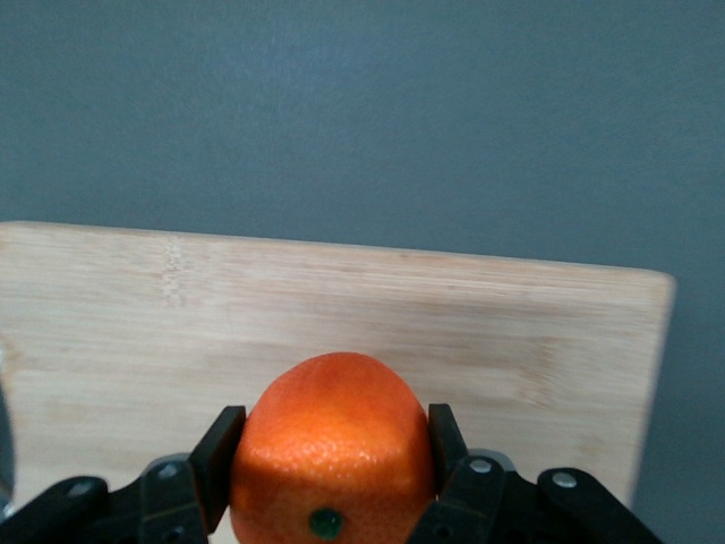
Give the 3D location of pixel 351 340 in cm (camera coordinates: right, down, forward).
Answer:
(-0.7, 3.1, 21.4)

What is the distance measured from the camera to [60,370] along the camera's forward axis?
221 millimetres

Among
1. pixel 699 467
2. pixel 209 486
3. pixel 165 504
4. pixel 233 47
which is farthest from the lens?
pixel 699 467

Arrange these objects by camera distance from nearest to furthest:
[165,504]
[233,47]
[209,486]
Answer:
[165,504] < [209,486] < [233,47]

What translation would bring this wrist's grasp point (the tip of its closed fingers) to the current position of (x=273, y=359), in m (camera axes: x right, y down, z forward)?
(-0.035, -0.021, 0.052)

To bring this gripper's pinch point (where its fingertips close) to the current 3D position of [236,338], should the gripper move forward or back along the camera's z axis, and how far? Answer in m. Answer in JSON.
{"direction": "forward", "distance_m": 0.051}

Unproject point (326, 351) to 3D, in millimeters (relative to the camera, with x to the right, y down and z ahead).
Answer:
(-19, 37, 215)

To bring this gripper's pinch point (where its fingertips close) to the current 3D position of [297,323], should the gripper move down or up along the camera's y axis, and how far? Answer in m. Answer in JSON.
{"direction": "up", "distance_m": 0.040}

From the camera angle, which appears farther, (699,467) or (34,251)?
(699,467)

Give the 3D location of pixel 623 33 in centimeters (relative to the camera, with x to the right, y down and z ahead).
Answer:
(11.8, -11.2, 20.0)

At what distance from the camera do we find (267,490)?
0.126m

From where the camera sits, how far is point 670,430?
0.232 metres

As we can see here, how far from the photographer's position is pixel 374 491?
0.413 feet

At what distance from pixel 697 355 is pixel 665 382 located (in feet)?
0.069

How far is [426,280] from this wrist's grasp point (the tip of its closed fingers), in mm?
84

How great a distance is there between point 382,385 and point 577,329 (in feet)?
0.367

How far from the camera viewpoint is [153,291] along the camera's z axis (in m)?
0.212

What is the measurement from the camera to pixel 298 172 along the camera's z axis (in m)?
0.214

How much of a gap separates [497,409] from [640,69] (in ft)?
0.573

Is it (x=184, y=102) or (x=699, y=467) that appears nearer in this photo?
(x=184, y=102)

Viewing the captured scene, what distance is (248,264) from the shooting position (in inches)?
8.23

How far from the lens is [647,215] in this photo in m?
0.214

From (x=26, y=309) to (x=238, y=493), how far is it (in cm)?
16.3

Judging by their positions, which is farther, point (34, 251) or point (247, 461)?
point (34, 251)

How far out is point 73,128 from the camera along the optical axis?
213 millimetres

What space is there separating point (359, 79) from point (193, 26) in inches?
3.22

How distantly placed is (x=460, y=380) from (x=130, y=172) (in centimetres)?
19.2
